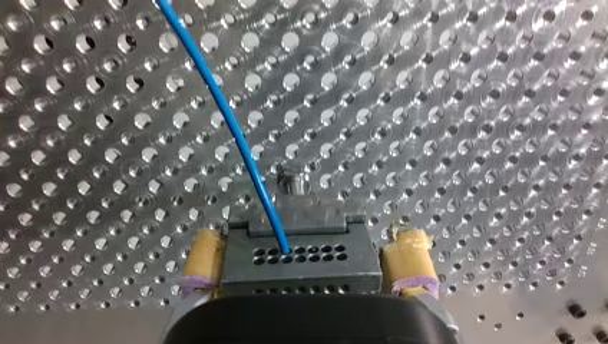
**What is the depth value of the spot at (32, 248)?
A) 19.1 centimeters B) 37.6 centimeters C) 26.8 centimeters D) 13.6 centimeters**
C

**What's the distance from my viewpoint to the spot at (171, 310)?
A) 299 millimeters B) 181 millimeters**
A

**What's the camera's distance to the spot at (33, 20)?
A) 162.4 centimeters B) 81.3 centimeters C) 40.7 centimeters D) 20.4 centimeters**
D

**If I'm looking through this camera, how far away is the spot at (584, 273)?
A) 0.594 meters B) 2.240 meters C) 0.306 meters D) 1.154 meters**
C

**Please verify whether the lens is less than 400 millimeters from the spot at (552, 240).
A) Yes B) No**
A

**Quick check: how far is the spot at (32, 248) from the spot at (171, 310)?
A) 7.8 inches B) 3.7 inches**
B

